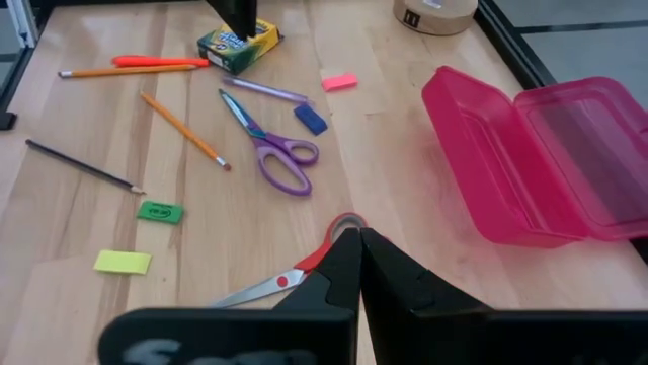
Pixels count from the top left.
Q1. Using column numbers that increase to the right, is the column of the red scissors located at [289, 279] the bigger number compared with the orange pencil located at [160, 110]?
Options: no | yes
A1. yes

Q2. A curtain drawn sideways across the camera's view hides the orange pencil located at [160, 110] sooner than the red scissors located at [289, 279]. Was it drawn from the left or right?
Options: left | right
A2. left

